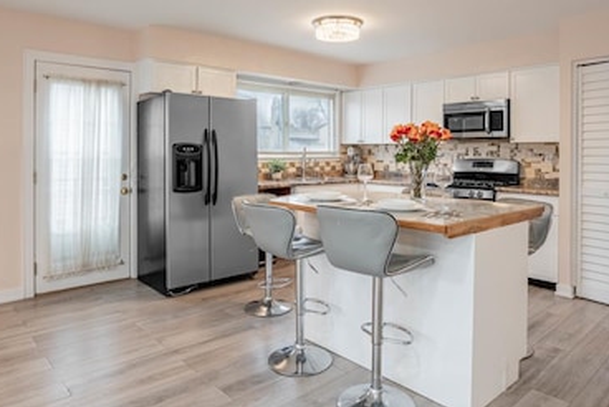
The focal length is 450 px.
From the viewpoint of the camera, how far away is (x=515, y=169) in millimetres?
4784

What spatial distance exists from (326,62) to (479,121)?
82.3 inches

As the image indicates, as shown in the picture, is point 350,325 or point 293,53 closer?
point 350,325

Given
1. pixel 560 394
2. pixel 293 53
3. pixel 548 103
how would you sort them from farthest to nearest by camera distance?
pixel 293 53
pixel 548 103
pixel 560 394

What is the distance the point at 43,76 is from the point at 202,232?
195cm

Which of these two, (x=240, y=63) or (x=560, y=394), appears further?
(x=240, y=63)

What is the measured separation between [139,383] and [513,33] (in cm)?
440

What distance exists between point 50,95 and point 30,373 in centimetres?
239

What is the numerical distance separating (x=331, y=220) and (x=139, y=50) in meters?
3.27

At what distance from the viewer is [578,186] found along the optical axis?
3.92m

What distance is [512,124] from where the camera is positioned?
458 centimetres

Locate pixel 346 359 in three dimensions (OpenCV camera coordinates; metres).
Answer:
(0.27, 0.95, 2.94)

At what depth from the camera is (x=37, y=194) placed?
407cm

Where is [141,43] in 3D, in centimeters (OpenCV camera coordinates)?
(-157, -156, 433)

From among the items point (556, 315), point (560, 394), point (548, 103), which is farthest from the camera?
point (548, 103)

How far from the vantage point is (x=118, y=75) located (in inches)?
172

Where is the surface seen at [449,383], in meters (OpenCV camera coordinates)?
(0.73, 0.88, 2.36)

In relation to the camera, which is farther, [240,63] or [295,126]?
[295,126]

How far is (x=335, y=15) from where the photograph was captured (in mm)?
3808

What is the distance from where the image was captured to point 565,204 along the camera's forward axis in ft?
13.1

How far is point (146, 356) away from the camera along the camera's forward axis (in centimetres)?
300

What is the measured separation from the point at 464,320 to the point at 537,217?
79 cm

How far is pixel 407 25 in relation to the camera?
4092 mm
